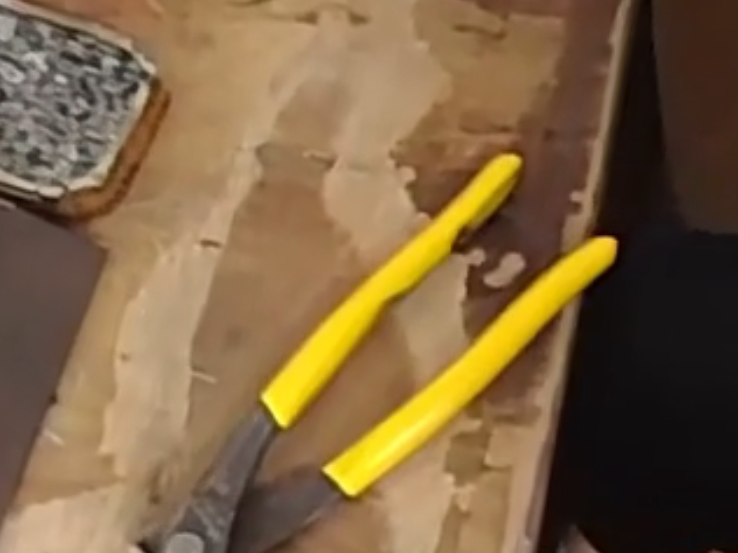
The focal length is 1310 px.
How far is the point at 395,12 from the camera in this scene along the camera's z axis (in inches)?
17.57

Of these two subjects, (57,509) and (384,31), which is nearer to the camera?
(57,509)

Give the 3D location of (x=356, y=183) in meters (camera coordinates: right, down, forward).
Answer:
(-0.004, -0.030, 0.426)

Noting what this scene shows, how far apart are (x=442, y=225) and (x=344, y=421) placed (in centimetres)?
6.7

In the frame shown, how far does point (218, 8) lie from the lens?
1.502ft

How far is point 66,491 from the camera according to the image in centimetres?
40.5

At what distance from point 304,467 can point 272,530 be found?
2.3 cm

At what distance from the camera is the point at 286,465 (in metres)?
0.398

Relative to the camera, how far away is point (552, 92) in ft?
1.395

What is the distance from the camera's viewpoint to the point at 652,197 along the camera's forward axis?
3.014 ft

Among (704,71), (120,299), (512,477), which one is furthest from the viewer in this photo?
(704,71)

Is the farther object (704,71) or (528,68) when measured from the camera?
(704,71)

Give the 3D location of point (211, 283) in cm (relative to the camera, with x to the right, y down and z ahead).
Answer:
(-5.1, 0.2, 42.5)

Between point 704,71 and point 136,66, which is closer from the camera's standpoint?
point 136,66

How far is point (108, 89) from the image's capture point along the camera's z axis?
0.437 m

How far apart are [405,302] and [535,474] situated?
0.223 ft

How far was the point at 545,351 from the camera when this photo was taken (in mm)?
393

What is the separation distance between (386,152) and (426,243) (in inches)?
1.71

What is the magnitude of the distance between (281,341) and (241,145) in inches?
2.68

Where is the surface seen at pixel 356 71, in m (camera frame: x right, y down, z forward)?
(-0.004, -0.069, 0.440)

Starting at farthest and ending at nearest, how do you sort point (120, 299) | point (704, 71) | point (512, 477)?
1. point (704, 71)
2. point (120, 299)
3. point (512, 477)

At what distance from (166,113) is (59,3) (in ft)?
0.203

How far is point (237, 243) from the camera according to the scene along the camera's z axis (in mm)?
427
